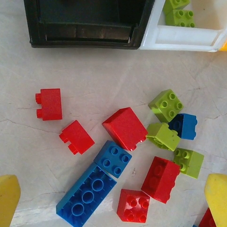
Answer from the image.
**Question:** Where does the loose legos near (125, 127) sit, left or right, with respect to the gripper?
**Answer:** right

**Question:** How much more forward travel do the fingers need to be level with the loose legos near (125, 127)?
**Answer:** 11.1 centimeters

